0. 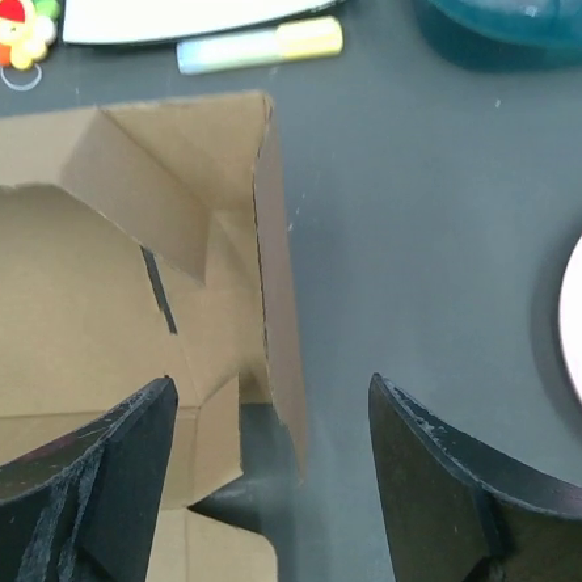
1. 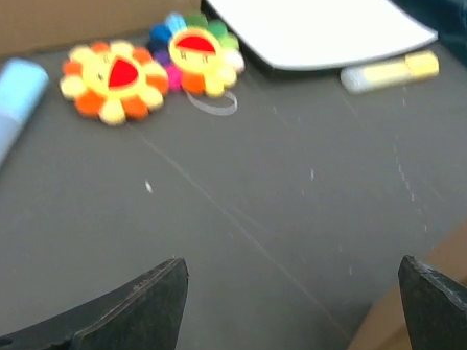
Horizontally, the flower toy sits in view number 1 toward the left.
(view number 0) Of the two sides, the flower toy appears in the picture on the left.
